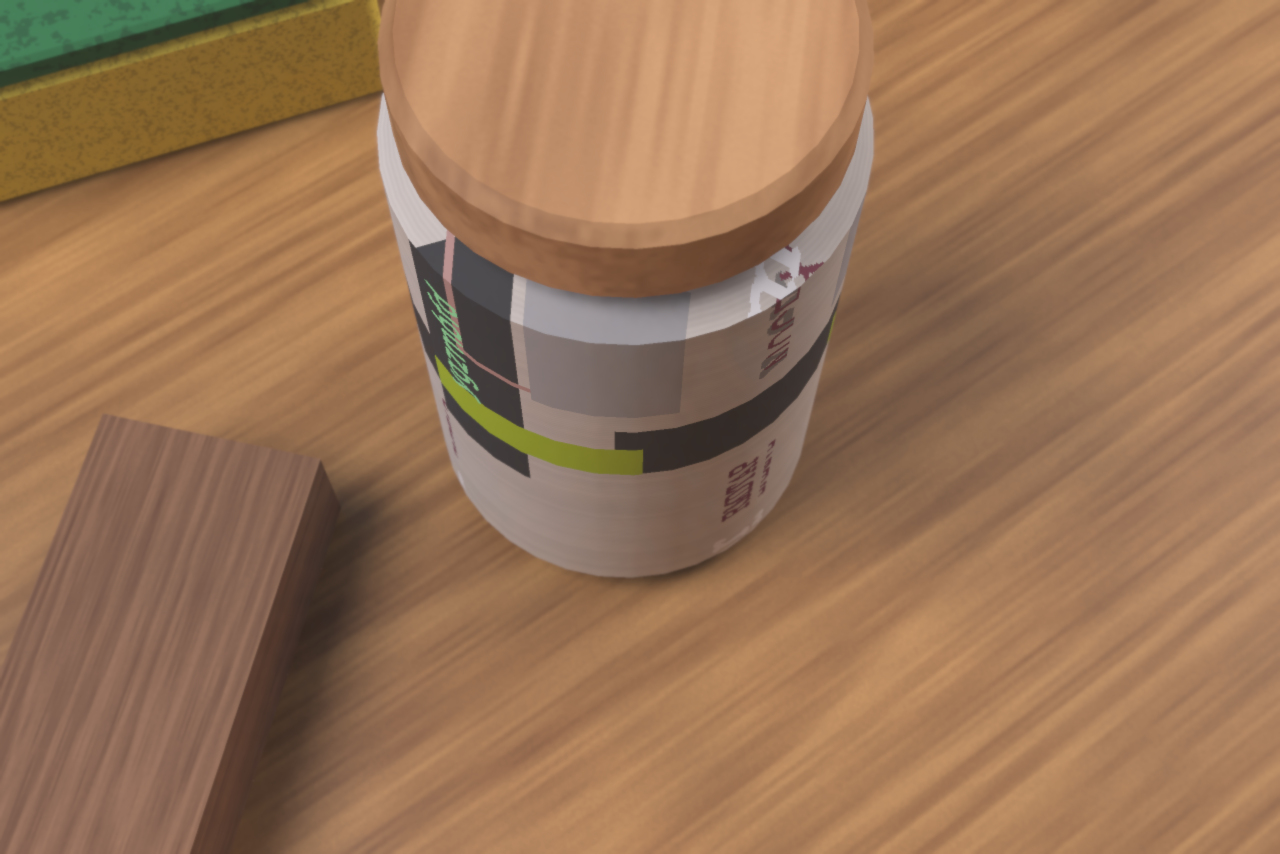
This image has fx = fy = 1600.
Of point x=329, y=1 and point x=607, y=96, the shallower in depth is point x=607, y=96.
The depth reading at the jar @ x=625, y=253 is 0.179 m.
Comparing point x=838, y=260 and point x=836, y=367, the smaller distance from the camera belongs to point x=838, y=260.
